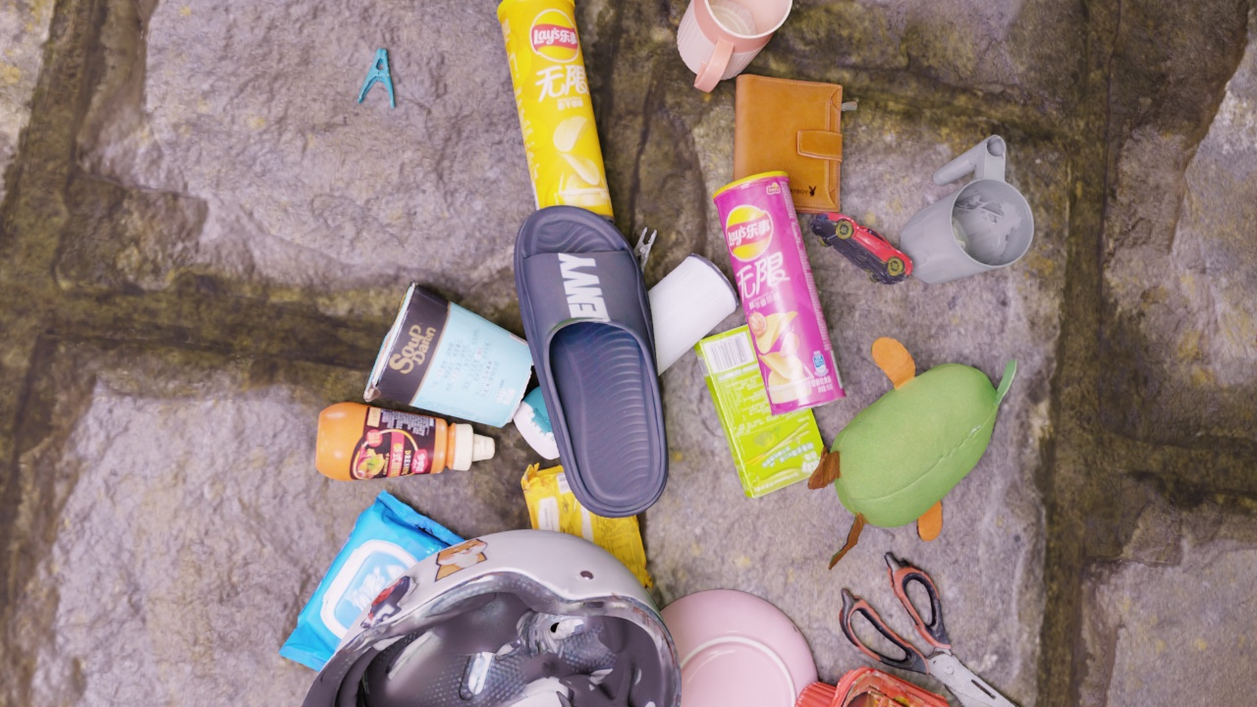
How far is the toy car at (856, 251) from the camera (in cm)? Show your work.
Edge pixels: (817, 214), (906, 278)
Real size parallel to the image plane ≈ 10.6 cm
Apparent size = sqrt((906 - 817)^2 + (278 - 214)^2) = 110 px
Focal length ≈ 900 px
Depth = focal length * real size / apparent size = 900 * 10.6 / 110 = 86.7 cm
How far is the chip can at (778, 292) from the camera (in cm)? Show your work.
Edge pixels: (747, 176), (809, 408)
Real size parallel to the image plane ≈ 21.6 cm
Apparent size = sqrt((809 - 747)^2 + (408 - 176)^2) = 240 px
Depth = focal length * real size / apparent size = 900 * 21.6 / 240 = 81.0 cm
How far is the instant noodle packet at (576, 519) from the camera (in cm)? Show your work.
Edge pixels: (528, 466), (650, 590)
Real size parallel to the image plane ≈ 15.6 cm
Apparent size = sqrt((650 - 528)^2 + (590 - 466)^2) = 174 px
Depth = focal length * real size / apparent size = 900 * 15.6 / 174 = 80.7 cm
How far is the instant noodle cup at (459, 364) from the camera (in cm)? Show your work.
Edge pixels: (384, 338), (521, 402)
Real size parallel to the image plane ≈ 12.9 cm
Apparent size = sqrt((521 - 384)^2 + (402 - 338)^2) = 151 px
Depth = focal length * real size / apparent size = 900 * 12.9 / 151 = 76.9 cm
